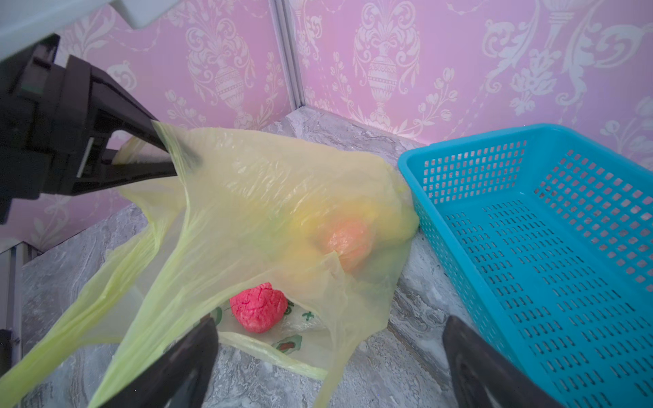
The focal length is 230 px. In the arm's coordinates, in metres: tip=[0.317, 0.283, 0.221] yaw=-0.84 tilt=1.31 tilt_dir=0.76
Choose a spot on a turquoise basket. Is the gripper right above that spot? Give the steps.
Turquoise basket: pixel (534, 207)
Where the gripper would land: below the picture
Gap right in the picture ≈ 0.320 m
Gap up in the picture ≈ 0.229 m
Picture right, in the arm's axes = (cos(yaw), sin(yaw)) = (cos(-0.84), sin(-0.84)) = (0.667, -0.745)
Picture up, in the arm's axes = (-sin(yaw), cos(yaw)) = (0.745, 0.667)
Move = gap right × picture right + gap up × picture up = 0.320 × (0.667, -0.745) + 0.229 × (0.745, 0.667) = (0.384, -0.086) m
Goal = tip + move = (0.317, 0.283) + (0.384, -0.086) = (0.701, 0.197) m
Length of the move = √(0.384² + (-0.086)²) = 0.394 m
Lined up (within 0.02 m)? 0.394 ≥ 0.02, so no
